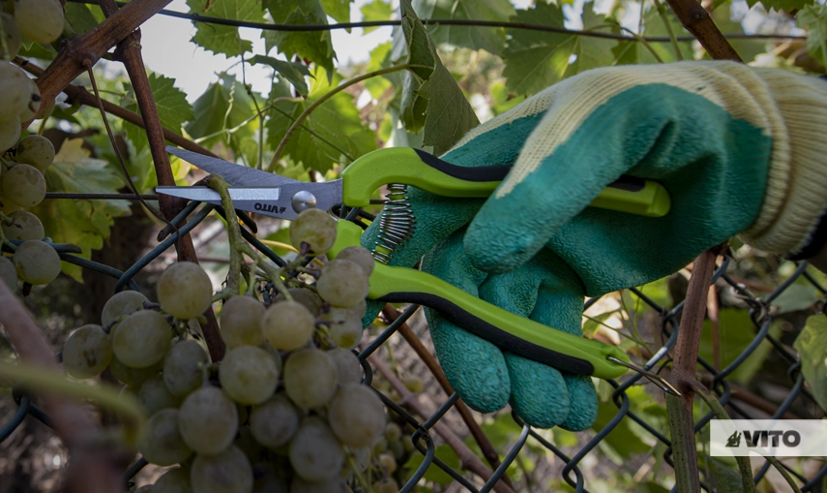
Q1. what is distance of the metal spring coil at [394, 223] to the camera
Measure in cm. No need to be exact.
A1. 29 centimeters, roughly.

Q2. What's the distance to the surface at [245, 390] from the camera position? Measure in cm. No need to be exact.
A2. It's about 21 centimeters away.

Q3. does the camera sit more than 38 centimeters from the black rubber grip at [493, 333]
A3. No

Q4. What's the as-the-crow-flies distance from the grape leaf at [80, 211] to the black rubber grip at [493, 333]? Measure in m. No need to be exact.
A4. Close to 0.25 meters.

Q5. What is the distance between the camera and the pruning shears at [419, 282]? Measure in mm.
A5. The camera is 275 millimeters from the pruning shears at [419, 282].

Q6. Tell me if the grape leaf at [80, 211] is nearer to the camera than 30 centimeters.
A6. No

